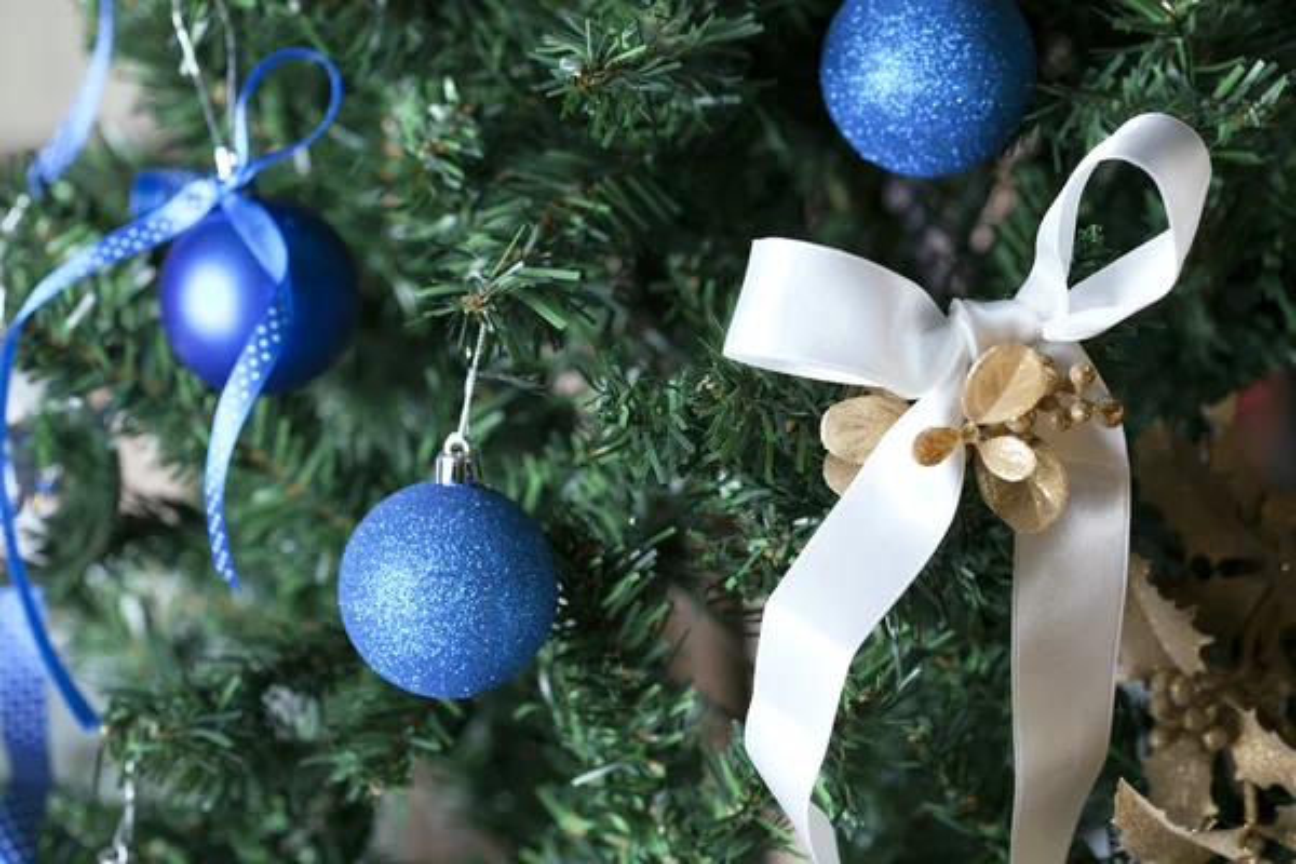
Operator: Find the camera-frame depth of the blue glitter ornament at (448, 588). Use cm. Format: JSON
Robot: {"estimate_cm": 53.1}
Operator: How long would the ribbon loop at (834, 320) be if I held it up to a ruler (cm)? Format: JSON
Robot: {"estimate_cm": 5.4}
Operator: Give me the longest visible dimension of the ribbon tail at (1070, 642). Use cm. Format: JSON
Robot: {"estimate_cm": 14.3}
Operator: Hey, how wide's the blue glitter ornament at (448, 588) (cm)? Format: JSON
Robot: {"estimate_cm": 5.9}
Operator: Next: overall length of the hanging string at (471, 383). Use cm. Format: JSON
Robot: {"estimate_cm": 3.4}
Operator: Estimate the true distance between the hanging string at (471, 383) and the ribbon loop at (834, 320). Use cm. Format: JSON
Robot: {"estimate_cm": 10.4}
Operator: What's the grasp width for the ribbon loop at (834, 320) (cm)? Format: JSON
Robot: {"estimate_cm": 3.4}
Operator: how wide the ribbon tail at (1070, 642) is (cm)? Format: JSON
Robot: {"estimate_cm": 2.9}
